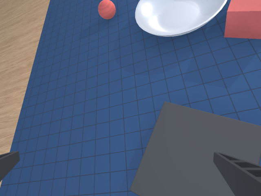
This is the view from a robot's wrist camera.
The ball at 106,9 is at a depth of 0.367 meters.
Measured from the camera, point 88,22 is 0.428 meters away.
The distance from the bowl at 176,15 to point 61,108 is 0.282 meters.
